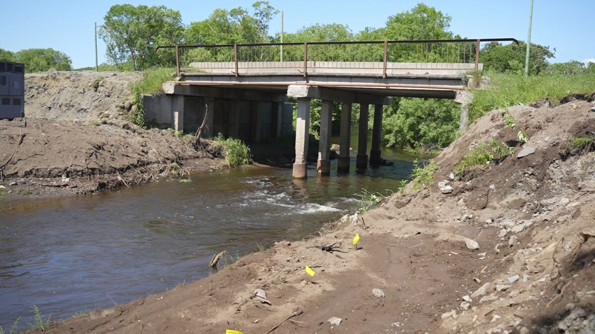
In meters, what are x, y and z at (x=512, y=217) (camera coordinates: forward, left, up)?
(7.93, -3.23, -0.77)

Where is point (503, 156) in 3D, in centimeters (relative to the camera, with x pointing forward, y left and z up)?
(950, -371, 19)

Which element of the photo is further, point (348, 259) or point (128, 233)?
point (128, 233)

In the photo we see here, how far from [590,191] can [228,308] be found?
527 cm

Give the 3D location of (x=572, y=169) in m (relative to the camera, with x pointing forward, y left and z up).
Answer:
(8.18, -4.27, -0.04)

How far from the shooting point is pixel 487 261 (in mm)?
6789

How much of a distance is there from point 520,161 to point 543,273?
4.03 meters

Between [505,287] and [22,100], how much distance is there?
17.6m

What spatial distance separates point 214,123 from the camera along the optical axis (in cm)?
2539

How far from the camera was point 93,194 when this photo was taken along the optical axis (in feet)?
50.4

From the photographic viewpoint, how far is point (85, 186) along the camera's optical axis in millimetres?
15594

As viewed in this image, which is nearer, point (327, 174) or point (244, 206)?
point (244, 206)

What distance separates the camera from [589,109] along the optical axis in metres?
9.38

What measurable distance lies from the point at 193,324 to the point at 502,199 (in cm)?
549

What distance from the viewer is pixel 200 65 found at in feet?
78.3

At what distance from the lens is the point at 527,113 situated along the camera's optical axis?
34.8ft

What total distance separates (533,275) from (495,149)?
4446 mm

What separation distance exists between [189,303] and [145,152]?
1434 centimetres

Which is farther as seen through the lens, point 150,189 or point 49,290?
point 150,189

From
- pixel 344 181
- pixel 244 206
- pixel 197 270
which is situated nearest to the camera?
pixel 197 270

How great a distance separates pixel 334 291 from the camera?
20.2ft

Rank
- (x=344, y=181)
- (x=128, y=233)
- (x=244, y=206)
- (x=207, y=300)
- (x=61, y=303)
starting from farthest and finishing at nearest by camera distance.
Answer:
(x=344, y=181), (x=244, y=206), (x=128, y=233), (x=61, y=303), (x=207, y=300)

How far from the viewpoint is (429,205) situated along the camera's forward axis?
926cm
